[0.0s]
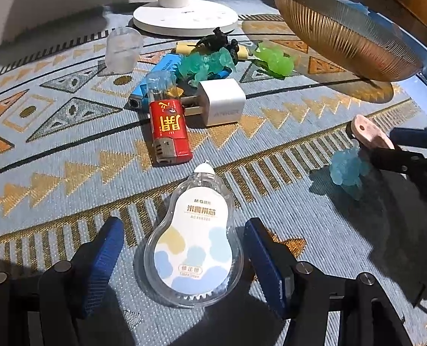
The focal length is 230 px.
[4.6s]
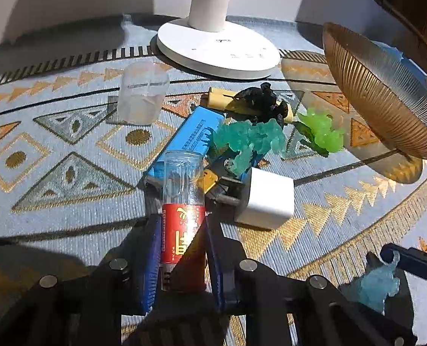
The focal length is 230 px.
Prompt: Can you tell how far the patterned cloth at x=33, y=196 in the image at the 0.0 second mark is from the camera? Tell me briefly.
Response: Maybe 4.6 inches.

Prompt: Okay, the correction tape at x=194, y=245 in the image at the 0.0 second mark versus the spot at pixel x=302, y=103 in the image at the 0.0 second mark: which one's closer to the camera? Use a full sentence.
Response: The closer one is the correction tape at x=194, y=245 in the image at the 0.0 second mark.

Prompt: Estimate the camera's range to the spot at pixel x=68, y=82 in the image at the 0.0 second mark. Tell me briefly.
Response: It's about 7.2 inches away.

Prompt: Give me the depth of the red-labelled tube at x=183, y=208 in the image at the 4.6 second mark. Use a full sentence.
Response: The red-labelled tube at x=183, y=208 in the image at the 4.6 second mark sits about 4.5 inches away.

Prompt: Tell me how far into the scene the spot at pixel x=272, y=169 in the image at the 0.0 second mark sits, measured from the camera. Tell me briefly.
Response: 6.0 inches from the camera.

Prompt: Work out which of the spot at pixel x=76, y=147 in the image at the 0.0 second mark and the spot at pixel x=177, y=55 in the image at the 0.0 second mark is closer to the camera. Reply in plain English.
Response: Looks like the spot at pixel x=76, y=147 in the image at the 0.0 second mark.

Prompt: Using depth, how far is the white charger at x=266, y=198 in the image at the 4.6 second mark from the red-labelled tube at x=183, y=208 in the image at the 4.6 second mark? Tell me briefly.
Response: Best guess: 1.7 inches.

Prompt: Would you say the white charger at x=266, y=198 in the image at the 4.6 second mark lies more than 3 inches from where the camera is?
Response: Yes.

